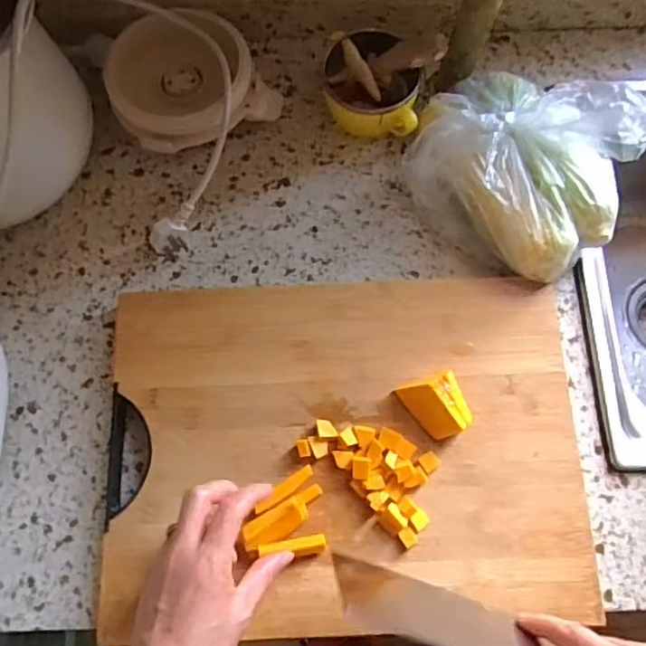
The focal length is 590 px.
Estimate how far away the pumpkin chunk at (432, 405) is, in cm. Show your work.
Endpoints: (421, 379), (448, 438)
True span ≈ 5.5 cm
Span in the image = √((448 − 421)² + (438 − 379)²) = 65 px
Depth = focal length × true span / span in the image = 590 × 5.5 / 65 = 49.9 cm
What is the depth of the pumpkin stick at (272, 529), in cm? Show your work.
Endpoints: (242, 545), (306, 507)
True span ≈ 5.9 cm
Span in the image = √((306 − 242)² + (545 − 507)²) = 74 px
Depth = focal length × true span / span in the image = 590 × 5.9 / 74 = 47.0 cm
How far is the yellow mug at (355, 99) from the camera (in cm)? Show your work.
Endpoints: (372, 29), (372, 138)
True span ≈ 11.1 cm
Span in the image = 138 − 29 = 109 px
Depth = focal length × true span / span in the image = 590 × 11.1 / 109 = 60.1 cm
